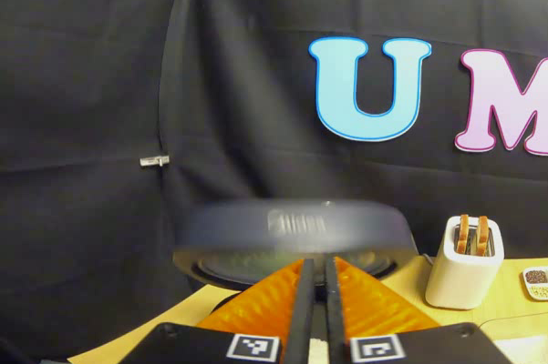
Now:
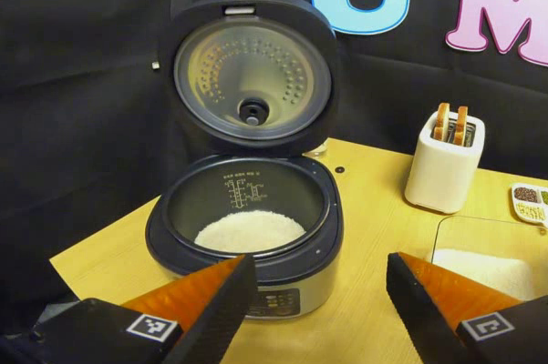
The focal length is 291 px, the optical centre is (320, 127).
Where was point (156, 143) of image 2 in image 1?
[145, 240]
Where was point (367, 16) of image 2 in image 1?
[375, 121]
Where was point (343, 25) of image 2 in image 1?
[350, 131]
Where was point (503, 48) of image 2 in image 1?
[510, 145]
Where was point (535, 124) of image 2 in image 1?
[540, 210]
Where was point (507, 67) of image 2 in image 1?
[512, 161]
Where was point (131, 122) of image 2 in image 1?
[119, 219]
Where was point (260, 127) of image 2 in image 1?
hidden
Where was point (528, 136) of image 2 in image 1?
[532, 222]
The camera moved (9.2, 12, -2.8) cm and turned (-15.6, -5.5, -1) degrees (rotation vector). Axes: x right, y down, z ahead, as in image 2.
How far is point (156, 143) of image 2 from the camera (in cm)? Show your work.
In image 1: (145, 240)
Lens distortion: too large to triangulate
Estimated depth ≈ 93.9 cm
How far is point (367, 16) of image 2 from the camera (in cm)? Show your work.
In image 1: (375, 121)
Lens distortion: too large to triangulate
Estimated depth ≈ 73.8 cm
